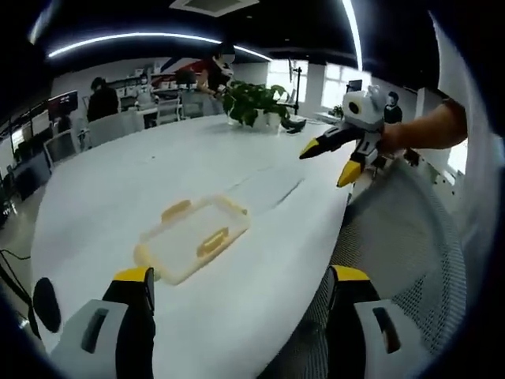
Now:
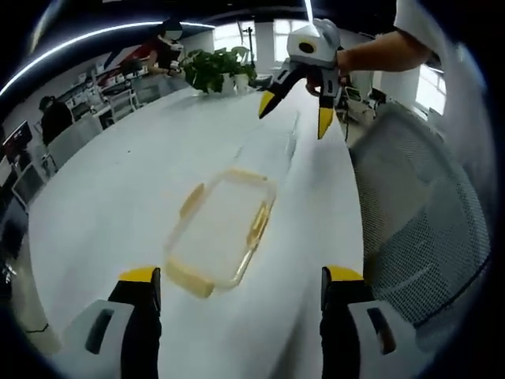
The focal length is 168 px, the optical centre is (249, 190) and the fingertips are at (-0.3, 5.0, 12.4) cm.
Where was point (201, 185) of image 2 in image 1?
[186, 202]
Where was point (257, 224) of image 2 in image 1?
[210, 243]
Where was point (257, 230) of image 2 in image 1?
[210, 248]
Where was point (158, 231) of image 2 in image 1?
[143, 226]
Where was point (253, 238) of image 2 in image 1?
[206, 253]
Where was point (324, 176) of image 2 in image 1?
[305, 224]
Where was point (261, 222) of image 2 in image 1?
[217, 243]
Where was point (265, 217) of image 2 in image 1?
[224, 240]
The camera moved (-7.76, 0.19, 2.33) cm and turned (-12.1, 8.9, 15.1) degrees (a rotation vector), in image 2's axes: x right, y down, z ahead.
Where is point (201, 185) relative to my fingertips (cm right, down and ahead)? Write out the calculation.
Same point in image 1: (186, 202)
Lens distortion: small
With the camera's turn undone = (186, 202) rotated by (12.1, -8.9, -15.1) degrees = (156, 187)
Parallax in x = 156 - 201 = -45 px
Pixels from centre = 156 - 249 = -93 px
Depth = (focal length · move right - pixels from centre · move ahead) / parallax = (168 · (-7.76) - (-93) · 2.33) / (-45) = (-1303.68 - (-216.69)) / (-45) = -1086.99 / (-45) = 24.2 cm
Right of the camera = (x - centre x) · depth / focal length = (201 - 249) · 24.2 / 168 = -6.9 cm
Down from the camera = (y - centre y) · depth / focal length = (185 - 190) · 24.2 / 168 = -0.7 cm
Offset = (right, down, depth) - fingertips = (-6.9, -0.7, 24.2) - (-0.3, 5.0, 12.4) = (-6.6, -5.7, 11.8) cm
If I closed now, would that point be between the fingertips? no
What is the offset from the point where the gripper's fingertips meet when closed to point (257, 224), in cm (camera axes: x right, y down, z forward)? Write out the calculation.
Same point in image 1: (210, 243)
Lens distortion: small
With the camera's turn undone = (210, 243) rotated by (12.1, -8.9, -15.1) degrees = (195, 219)
Parallax in x = 195 - 257 = -62 px
Pixels from centre = 195 - 249 = -54 px
Depth = (focal length · move right - pixels from centre · move ahead) / parallax = (168 · (-7.76) - (-54) · 2.33) / (-62) = (-1303.68 - (-125.82)) / (-62) = -1177.86 / (-62) = 19.0 cm
Right of the camera = (x - centre x) · depth / focal length = (257 - 249) · 19.0 / 168 = 0.9 cm
Down from the camera = (y - centre y) · depth / focal length = (224 - 190) · 19.0 / 168 = 3.8 cm
Offset = (right, down, depth) - fingertips = (0.9, 3.8, 19.0) - (-0.3, 5.0, 12.4) = (1.2, -1.2, 6.6) cm
If I closed now, would that point be between the fingertips? no
